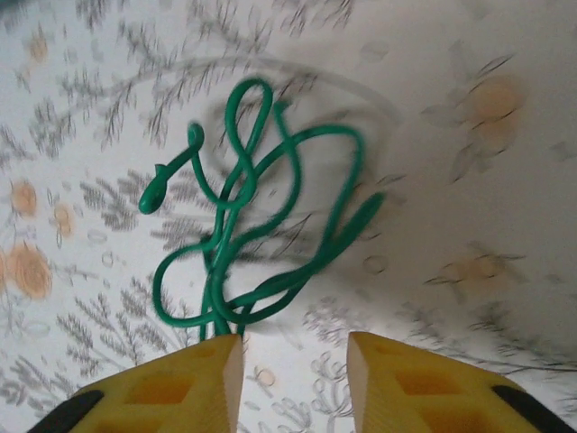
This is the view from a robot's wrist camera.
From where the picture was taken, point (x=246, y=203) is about twelve centimetres away.
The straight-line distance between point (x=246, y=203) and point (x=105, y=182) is seven centimetres.
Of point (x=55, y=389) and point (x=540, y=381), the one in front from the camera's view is point (x=540, y=381).
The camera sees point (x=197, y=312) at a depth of fourteen centimetres.
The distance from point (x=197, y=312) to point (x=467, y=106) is twelve centimetres.
